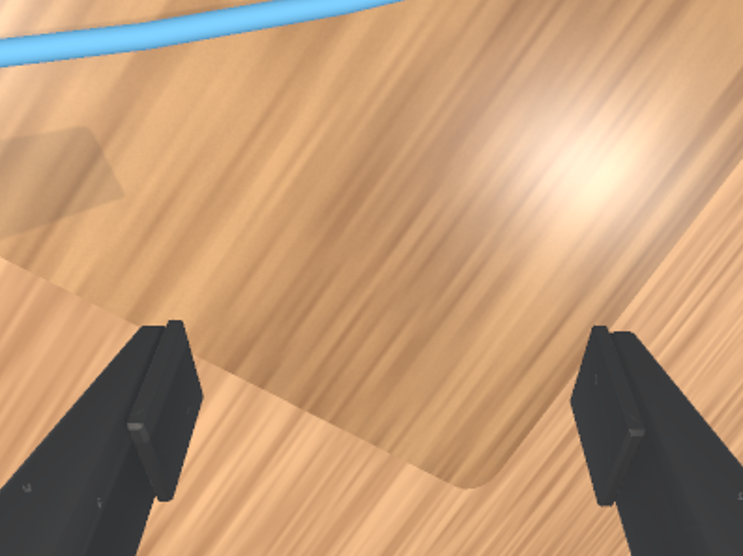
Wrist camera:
L/R offset from the jaws to the surface at (639,246) (cm): right by 8
forward distance from the gripper tips along the gripper's pointing direction to the surface at (639,246) (cm): 10
fingertip-to-surface at (79,236) distance (cm): 10
